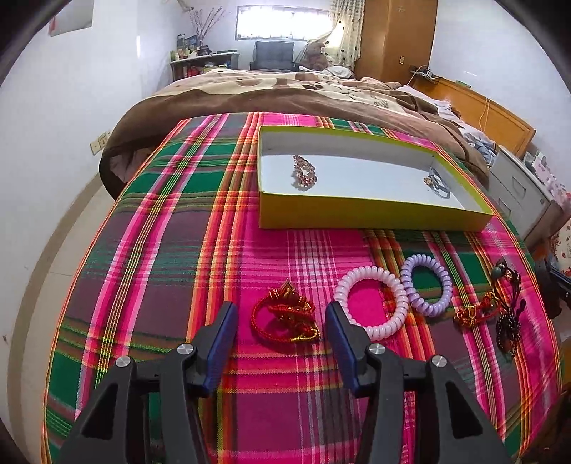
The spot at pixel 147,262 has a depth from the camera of 0.141 meters.
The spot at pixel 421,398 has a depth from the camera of 0.056 meters.
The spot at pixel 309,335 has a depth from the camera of 0.117 meters.
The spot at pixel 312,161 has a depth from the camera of 0.243 meters.
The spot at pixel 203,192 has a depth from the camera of 0.194 meters.
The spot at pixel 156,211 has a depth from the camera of 0.175 meters.
